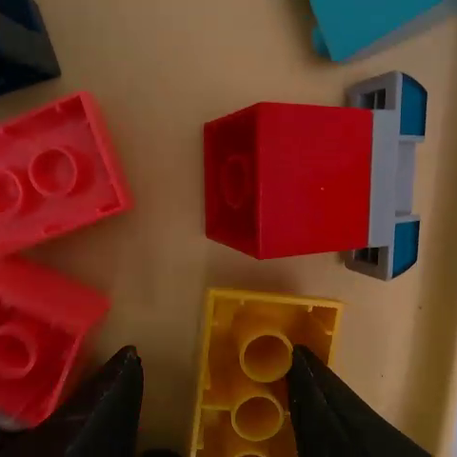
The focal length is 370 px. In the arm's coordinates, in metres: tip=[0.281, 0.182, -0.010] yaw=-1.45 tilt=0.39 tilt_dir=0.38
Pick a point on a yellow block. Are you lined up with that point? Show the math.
Yellow block: at (219, 319)
Spot straight below the gripper: (214, 360)
Error right in the picture ~ 0.001 m
Error up in the picture ~ 0.011 m
Picture right, in the arm's axes = (cos(yaw), sin(yaw)) = (cos(-1.45), sin(-1.45)) = (0.121, -0.993)
Picture up, in the arm's axes = (-sin(yaw), cos(yaw)) = (0.993, 0.121)
Move = error right * picture right + error up * picture up = 0.001 * (0.121, -0.993) + 0.011 * (0.993, 0.121) = (0.011, 0.000) m
Target = tip + move = (0.281, 0.182) + (0.011, 0.000) = (0.292, 0.182) m
Distance to move = sqrt(0.011**2 + 0.000**2) = 0.011 m
Lined up (within 0.02 m)? 0.011 < 0.02, so yes
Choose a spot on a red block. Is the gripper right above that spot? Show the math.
Red block: at (317, 180)
Spot straight below the gripper: (214, 360)
Error right in the picture ~ 0.024 m
Error up in the picture ~ 0.046 m
Picture right, in the arm's axes = (cos(yaw), sin(yaw)) = (cos(-1.45), sin(-1.45)) = (0.121, -0.993)
Picture up, in the arm's axes = (-sin(yaw), cos(yaw)) = (0.993, 0.121)
Move = error right * picture right + error up * picture up = 0.024 * (0.121, -0.993) + 0.046 * (0.993, 0.121) = (0.049, -0.018) m
Target = tip + move = (0.281, 0.182) + (0.049, -0.018) = (0.330, 0.164) m
Distance to move = sqrt(0.049**2 + (-0.018)**2) = 0.052 m
Lined up (within 0.02 m)? 0.052 >= 0.02, so no
